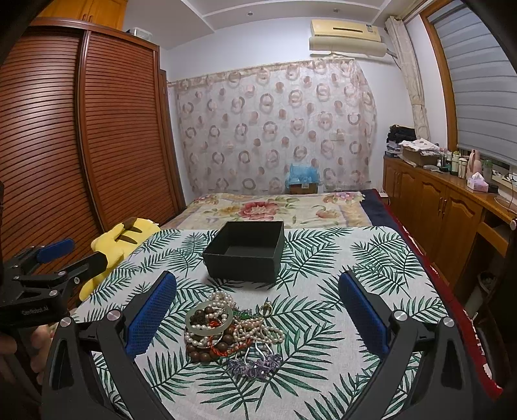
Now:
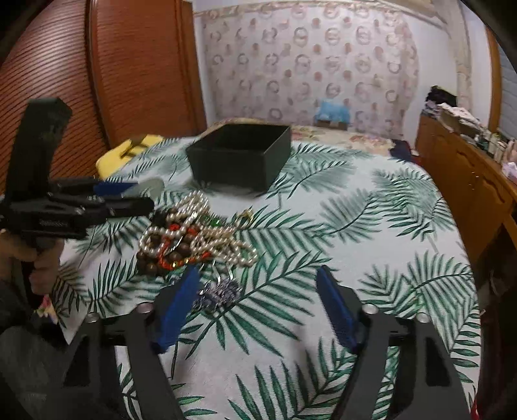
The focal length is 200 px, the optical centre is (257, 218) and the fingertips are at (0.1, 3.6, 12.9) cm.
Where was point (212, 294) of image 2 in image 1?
[263, 366]
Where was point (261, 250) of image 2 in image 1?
[285, 329]
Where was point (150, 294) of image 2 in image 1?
[210, 375]
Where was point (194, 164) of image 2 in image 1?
[209, 266]
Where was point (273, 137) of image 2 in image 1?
[274, 237]
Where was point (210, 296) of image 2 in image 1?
[261, 367]
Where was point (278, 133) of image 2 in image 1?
[276, 233]
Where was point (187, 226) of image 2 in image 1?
[226, 322]
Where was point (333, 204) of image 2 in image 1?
[327, 283]
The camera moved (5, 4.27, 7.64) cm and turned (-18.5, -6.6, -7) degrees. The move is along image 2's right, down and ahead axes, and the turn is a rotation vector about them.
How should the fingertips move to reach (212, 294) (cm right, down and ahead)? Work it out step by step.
Same point in image 1: (263, 366)
Lens distortion: significant, but it mostly cancels in the depth
With the camera's turn undone = (263, 366) rotated by (18.5, 6.6, 7) degrees = (272, 285)
Shift in x = 272 - 212 = 60 px
Pixels from centre = 272 - 257 = 15 px
Depth = (focal length · move right - pixels from centre · move ahead) / shift = (200 · 5 - 15 · 7.64) / 60 = (1000 - 114.6) / 60 = 885.4 / 60 = 14.8 cm
Right of the camera ≈ -3.6 cm
Down from the camera ≈ 6.1 cm
Offset = (right, down, depth) - fingertips = (-3.6, 6.1, 14.8) - (0.1, 3.6, 12.9) = (-3.7, 2.5, 1.9) cm
Would closing now pinch that exact spot? no
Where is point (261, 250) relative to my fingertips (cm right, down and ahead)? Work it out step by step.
Same point in image 1: (285, 329)
Lens distortion: significant, but it mostly cancels in the depth
With the camera's turn undone = (285, 329) rotated by (18.5, 6.6, 7) degrees = (296, 260)
Shift in x = 296 - 261 = 35 px
Pixels from centre = 296 - 257 = 39 px
Depth = (focal length · move right - pixels from centre · move ahead) / shift = (200 · 5 - 39 · 7.64) / 35 = (1000 - 297.96) / 35 = 702.04 / 35 = 20.1 cm
Right of the camera = (x - centre x) · depth / focal length = (261 - 257) · 20.1 / 200 = 0.4 cm
Down from the camera = (y - centre y) · depth / focal length = (250 - 218) · 20.1 / 200 = 3.2 cm
Offset = (right, down, depth) - fingertips = (0.4, 3.2, 20.1) - (0.1, 3.6, 12.9) = (0.3, -0.4, 7.2) cm
Would closing now pinch that exact spot? no
